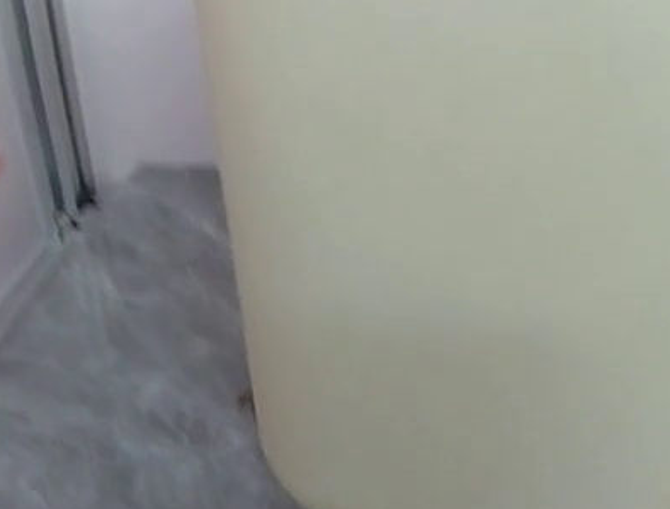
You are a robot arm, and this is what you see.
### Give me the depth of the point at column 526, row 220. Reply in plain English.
Depth: 155 mm.

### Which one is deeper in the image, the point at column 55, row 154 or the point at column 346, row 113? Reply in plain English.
The point at column 55, row 154 sits farther back.

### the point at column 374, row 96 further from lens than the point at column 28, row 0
No.

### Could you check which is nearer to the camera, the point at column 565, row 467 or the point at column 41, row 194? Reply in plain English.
Looks like the point at column 565, row 467.

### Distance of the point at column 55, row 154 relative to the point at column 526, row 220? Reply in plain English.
I'd say 416 mm.

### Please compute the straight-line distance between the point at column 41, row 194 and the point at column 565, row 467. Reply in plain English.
Just about 420 mm.

